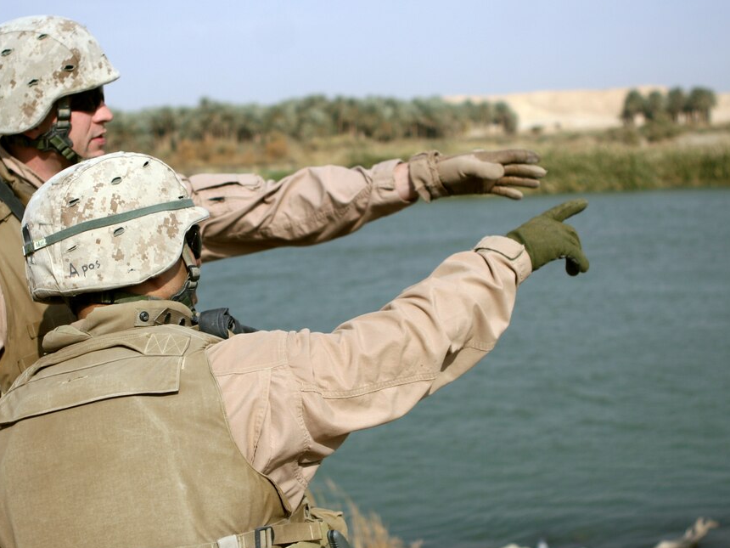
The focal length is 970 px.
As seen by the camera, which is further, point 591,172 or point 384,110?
point 384,110

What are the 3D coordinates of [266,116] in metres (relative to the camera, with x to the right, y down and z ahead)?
(-5.65, -9.05, 56.08)

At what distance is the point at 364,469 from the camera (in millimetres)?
9559

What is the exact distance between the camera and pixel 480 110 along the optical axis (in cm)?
7956

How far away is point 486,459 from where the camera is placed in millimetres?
9687

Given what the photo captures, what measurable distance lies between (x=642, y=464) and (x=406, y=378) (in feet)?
26.2

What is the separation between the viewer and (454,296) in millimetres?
2090

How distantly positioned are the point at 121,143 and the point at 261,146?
693cm

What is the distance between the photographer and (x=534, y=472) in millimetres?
9320

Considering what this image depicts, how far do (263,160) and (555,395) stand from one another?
3457 cm

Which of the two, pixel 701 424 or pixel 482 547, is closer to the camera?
pixel 482 547

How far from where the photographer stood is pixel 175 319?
2.21 m

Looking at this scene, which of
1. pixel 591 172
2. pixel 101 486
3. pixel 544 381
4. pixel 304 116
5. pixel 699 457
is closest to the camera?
pixel 101 486

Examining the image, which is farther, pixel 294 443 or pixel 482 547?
pixel 482 547

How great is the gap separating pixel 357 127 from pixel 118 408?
57.7 metres

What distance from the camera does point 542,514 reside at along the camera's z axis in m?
8.43

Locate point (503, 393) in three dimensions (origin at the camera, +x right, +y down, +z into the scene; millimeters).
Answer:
(1641, 1416, 11543)

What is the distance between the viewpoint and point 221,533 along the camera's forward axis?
6.43 feet

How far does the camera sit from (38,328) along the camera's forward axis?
2.88 metres

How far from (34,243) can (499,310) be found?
108 centimetres

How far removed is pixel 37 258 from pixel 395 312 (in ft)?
2.79

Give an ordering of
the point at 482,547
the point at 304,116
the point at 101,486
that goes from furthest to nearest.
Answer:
1. the point at 304,116
2. the point at 482,547
3. the point at 101,486

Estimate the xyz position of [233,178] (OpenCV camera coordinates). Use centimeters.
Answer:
(-48, -35, 354)
